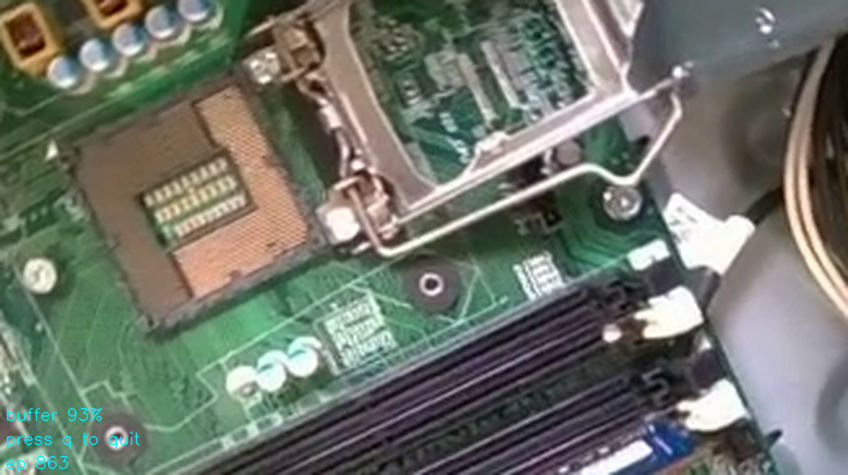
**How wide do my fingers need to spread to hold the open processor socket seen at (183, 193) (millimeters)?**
about 39 millimeters

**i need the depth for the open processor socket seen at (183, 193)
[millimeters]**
about 215 millimeters

